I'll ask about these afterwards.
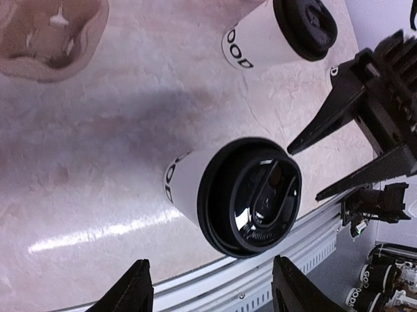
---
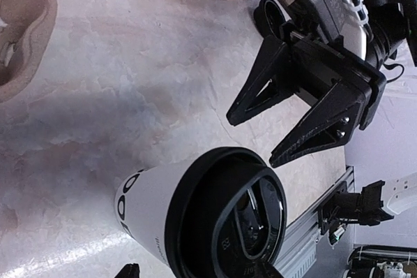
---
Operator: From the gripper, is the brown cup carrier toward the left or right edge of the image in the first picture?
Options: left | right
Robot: left
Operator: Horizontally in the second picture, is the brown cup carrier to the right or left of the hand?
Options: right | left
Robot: left
